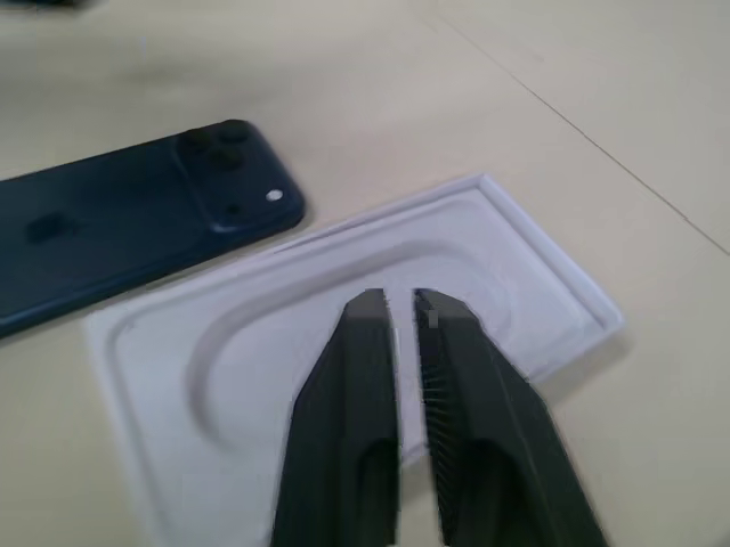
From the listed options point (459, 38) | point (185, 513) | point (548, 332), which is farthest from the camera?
point (459, 38)

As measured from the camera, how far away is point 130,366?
149 millimetres

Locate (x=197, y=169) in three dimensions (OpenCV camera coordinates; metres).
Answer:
(-0.074, -0.048, 0.207)

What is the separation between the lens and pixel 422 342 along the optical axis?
3.22 inches

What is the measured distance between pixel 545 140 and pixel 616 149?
0.040 m

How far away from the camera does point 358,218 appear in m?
0.196

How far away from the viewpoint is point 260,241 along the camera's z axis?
192mm

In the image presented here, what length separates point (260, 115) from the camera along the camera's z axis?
236 mm

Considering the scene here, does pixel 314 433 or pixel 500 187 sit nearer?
pixel 314 433

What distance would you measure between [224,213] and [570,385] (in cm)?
15.2

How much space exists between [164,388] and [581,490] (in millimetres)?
126

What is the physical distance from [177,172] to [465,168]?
0.136 metres

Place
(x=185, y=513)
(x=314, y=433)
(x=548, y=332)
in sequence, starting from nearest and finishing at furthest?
(x=314, y=433) → (x=185, y=513) → (x=548, y=332)

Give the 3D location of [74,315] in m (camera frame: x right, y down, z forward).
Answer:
(-0.105, 0.016, 0.164)

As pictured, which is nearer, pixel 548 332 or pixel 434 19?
pixel 548 332

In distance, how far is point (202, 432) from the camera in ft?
0.447

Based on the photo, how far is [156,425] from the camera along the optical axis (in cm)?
13.6

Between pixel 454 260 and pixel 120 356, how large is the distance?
5.13 inches

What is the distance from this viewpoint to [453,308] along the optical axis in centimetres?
8.3

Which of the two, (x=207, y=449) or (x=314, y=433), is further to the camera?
(x=207, y=449)

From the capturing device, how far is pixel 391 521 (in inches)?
2.31

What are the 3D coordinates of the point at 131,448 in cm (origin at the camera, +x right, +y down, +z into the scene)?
(-6.8, 5.2, 13.2)

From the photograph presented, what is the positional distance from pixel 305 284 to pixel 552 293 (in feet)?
0.324
